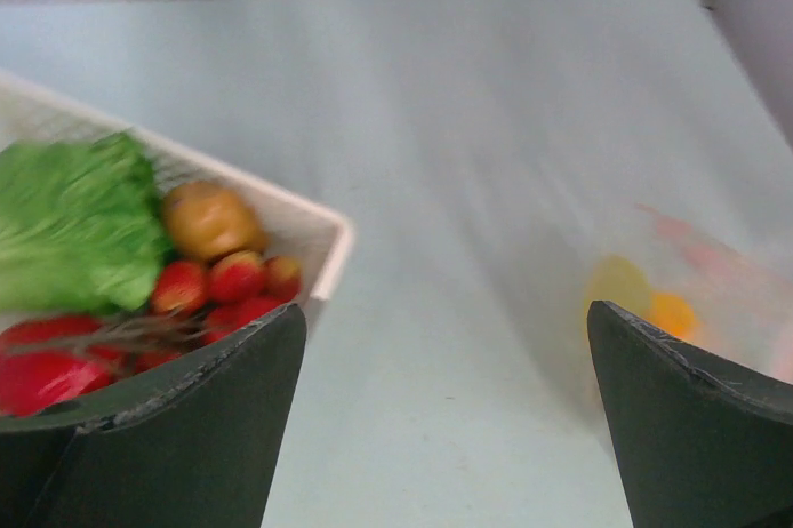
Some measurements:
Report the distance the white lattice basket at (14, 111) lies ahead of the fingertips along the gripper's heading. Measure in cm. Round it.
That'd be 23 centimeters.

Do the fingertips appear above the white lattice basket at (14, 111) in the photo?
No.

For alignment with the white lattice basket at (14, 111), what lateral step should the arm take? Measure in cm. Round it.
32 centimeters left, more or less.

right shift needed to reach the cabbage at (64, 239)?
no

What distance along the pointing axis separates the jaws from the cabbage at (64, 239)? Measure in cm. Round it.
12 centimeters more.

